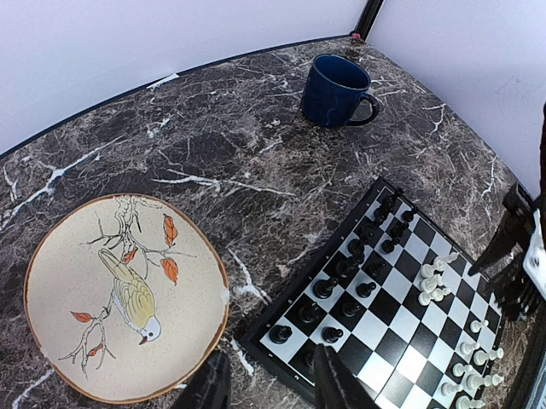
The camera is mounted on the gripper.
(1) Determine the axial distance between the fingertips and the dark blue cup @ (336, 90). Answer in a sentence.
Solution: The remaining forward travel before the fingers are even with the dark blue cup @ (336, 90) is 33.7 centimetres.
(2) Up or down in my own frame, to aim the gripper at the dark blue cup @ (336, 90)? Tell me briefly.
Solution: It's up.
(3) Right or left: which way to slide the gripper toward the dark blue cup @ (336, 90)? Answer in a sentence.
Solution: To bring the tool in line with the dark blue cup @ (336, 90), nudge it right.
